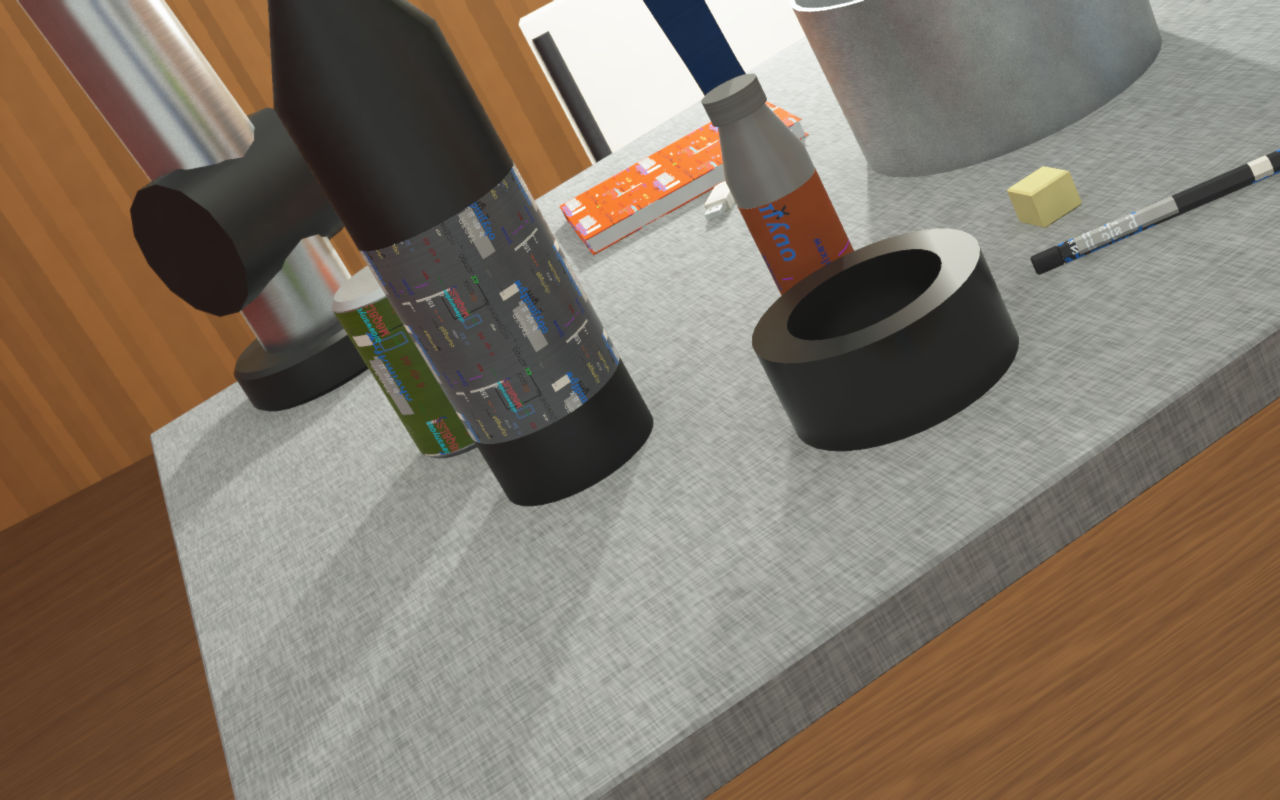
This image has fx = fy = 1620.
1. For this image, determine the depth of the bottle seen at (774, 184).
about 31.2 inches
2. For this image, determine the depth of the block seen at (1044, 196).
about 32.3 inches
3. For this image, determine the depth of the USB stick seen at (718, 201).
about 43.0 inches
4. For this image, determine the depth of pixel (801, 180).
about 31.4 inches
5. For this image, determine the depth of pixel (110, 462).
about 178.2 inches
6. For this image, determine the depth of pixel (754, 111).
about 31.0 inches
